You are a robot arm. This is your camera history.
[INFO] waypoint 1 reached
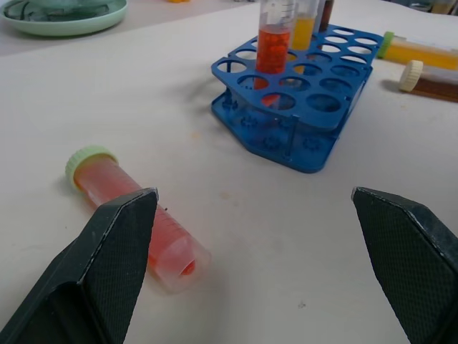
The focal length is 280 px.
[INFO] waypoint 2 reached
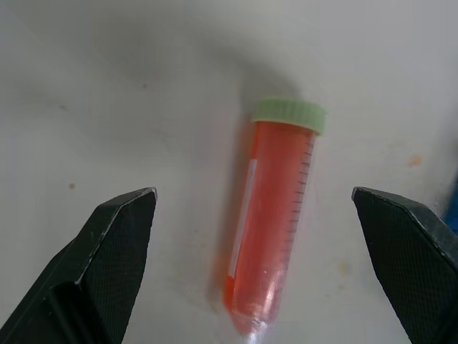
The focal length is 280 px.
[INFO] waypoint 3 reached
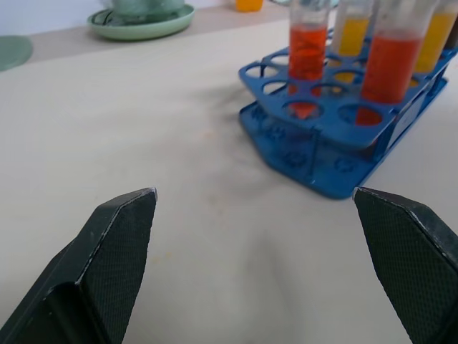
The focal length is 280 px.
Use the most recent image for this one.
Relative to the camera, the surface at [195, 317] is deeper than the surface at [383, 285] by 1.7 inches.
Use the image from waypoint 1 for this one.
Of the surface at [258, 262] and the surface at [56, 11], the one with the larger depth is the surface at [56, 11].
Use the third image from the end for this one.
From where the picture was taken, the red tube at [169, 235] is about 6.0 inches away.
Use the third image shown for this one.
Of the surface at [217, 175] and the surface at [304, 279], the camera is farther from the surface at [217, 175].
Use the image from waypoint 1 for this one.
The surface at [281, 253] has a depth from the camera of 6.7 inches.
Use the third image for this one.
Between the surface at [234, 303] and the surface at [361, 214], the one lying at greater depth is the surface at [234, 303].
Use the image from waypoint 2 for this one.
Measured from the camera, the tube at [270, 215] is 5.3 inches away.
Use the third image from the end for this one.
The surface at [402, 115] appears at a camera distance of 11.7 inches.
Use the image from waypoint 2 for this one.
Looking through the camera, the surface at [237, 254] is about 5.6 inches away.
